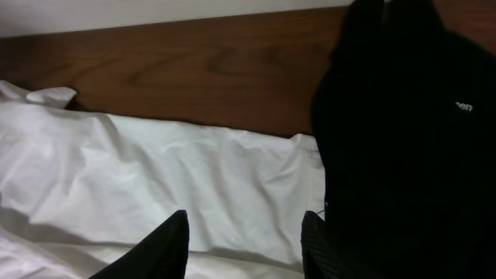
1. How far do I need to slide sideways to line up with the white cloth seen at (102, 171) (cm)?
left by 21.4cm
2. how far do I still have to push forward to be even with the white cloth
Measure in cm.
around 24.4cm
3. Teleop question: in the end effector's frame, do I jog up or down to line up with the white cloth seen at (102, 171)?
down
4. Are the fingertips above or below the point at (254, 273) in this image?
above
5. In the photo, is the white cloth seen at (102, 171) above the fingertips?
yes
